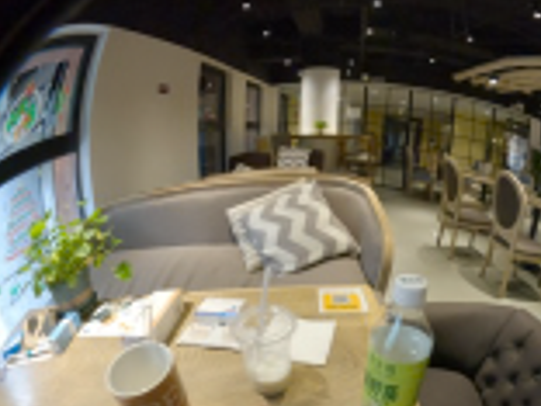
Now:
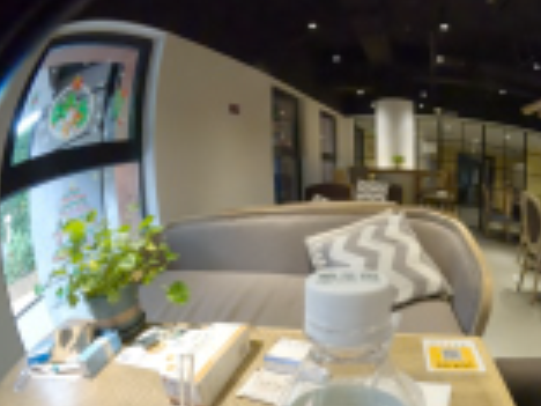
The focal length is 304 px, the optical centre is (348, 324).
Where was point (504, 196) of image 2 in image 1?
[430, 156]
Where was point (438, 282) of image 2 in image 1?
[347, 242]
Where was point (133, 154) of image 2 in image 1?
[71, 146]
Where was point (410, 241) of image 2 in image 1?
[320, 206]
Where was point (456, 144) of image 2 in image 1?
[381, 108]
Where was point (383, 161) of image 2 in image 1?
[306, 127]
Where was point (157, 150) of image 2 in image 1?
[92, 140]
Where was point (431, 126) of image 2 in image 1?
[358, 92]
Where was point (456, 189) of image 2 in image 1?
[379, 151]
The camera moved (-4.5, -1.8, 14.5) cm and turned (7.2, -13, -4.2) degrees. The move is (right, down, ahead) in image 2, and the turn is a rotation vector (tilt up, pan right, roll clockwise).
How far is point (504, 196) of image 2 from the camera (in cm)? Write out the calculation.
Same point in image 1: (430, 156)
Lens distortion: too large to triangulate
Estimated depth ≈ 506.2 cm
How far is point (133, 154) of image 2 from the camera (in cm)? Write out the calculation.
Same point in image 1: (71, 146)
Lens distortion: too large to triangulate
Estimated depth ≈ 131.1 cm
